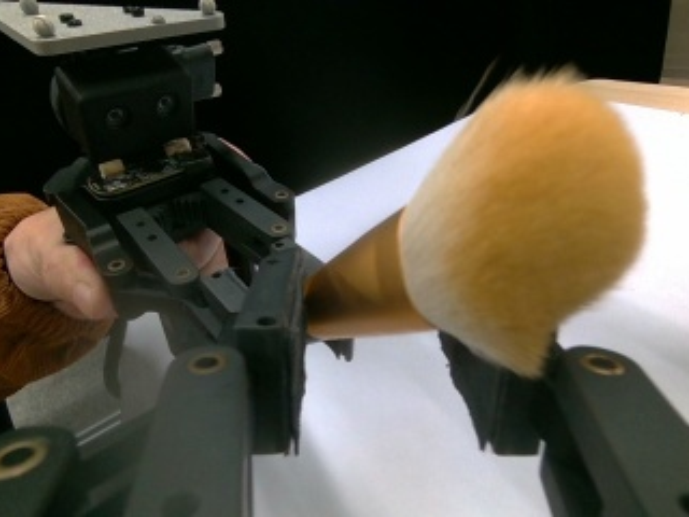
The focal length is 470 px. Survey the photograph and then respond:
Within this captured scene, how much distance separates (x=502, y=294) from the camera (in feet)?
0.202

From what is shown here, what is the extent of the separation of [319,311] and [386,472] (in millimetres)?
137

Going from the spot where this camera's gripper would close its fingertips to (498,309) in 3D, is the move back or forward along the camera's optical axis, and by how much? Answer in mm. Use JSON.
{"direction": "back", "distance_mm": 50}

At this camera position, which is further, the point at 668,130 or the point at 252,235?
the point at 668,130

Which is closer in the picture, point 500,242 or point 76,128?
point 500,242

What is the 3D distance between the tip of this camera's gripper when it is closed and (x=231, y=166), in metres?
0.111

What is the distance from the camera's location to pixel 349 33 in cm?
81.9

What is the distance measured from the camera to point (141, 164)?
18.6 centimetres

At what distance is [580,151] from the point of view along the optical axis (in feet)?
0.179

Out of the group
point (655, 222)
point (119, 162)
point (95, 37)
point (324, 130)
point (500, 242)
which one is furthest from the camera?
point (324, 130)

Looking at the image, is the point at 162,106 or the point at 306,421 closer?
the point at 162,106

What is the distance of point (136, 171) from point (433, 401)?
176 mm

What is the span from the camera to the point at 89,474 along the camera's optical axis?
0.195ft

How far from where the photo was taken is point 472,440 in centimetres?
21.6

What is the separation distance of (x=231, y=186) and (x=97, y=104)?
5.5 cm

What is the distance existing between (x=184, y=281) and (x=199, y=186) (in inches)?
2.43

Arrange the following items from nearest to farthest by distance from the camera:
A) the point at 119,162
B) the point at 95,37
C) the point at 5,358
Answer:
the point at 95,37
the point at 119,162
the point at 5,358

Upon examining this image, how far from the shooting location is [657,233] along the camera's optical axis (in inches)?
11.51

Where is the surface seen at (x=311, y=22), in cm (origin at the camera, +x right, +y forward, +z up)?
(-5.7, 78.8, 40.0)

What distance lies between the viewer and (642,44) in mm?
1129

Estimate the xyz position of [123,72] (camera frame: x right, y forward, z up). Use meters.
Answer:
(-0.082, 0.171, 0.069)

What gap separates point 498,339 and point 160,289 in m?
0.114

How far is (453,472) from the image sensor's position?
0.206 metres

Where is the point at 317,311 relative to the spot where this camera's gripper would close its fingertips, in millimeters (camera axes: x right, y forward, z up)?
(-13, 1, -6)

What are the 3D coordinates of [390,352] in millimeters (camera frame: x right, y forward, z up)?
(27, 276, -55)

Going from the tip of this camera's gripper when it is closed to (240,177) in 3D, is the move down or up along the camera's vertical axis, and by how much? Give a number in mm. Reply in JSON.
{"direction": "up", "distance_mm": 40}

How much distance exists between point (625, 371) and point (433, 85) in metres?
0.936
